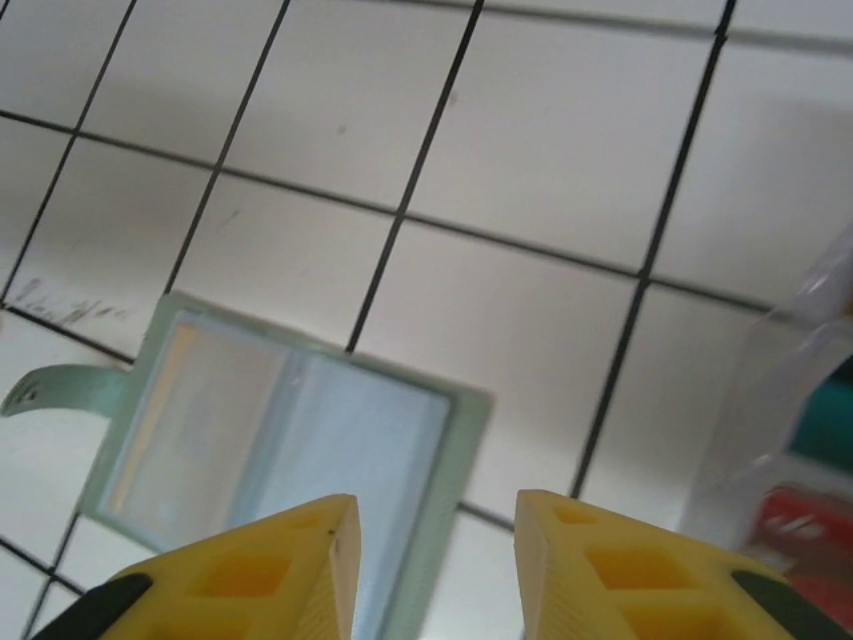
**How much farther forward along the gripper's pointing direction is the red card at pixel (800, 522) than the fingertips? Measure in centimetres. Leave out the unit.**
2.5

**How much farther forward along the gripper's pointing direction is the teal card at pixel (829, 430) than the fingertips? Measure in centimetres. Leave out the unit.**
3.3

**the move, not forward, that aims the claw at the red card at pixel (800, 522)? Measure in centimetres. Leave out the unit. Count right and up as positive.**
+9.0, -2.8

